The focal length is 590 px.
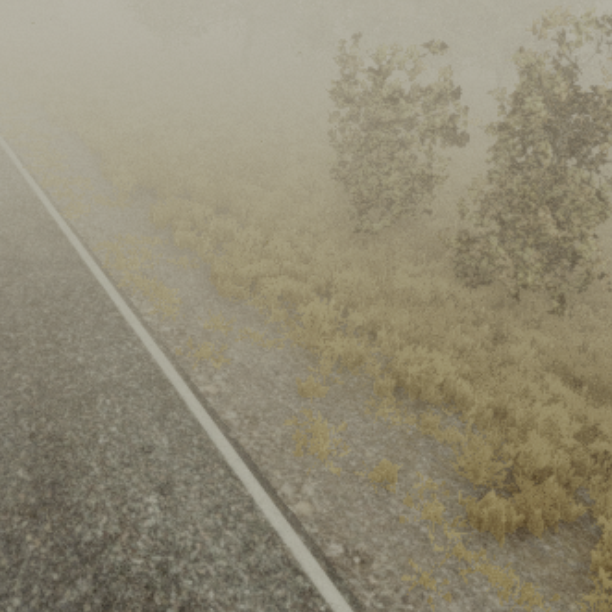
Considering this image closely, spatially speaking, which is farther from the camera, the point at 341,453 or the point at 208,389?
the point at 208,389

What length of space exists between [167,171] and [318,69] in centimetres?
1924

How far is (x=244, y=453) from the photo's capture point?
7086 millimetres

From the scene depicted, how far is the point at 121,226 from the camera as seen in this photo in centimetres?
1175

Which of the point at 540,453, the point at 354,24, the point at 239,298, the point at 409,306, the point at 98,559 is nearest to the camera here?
the point at 98,559

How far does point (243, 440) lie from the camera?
730 cm

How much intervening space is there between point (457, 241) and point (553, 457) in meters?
3.88

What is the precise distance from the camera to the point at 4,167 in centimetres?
1317

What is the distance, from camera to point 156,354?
816 centimetres

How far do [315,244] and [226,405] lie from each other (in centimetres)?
542

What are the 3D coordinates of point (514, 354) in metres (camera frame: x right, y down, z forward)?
(3.03, 0.61, 9.64)

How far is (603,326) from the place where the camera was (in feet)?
34.2

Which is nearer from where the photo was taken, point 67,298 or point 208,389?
point 208,389

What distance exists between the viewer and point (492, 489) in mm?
6902

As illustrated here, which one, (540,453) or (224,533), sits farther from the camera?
(540,453)

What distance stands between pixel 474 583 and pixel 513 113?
6.39 m

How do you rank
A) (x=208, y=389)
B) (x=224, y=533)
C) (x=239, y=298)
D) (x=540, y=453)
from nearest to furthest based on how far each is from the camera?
(x=224, y=533) → (x=540, y=453) → (x=208, y=389) → (x=239, y=298)

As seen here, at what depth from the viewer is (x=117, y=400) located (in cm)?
720

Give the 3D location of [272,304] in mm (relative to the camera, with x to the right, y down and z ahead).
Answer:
(-559, -75, 9441)

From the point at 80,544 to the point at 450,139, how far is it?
941cm

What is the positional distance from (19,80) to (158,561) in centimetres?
2126

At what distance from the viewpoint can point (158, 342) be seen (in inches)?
332
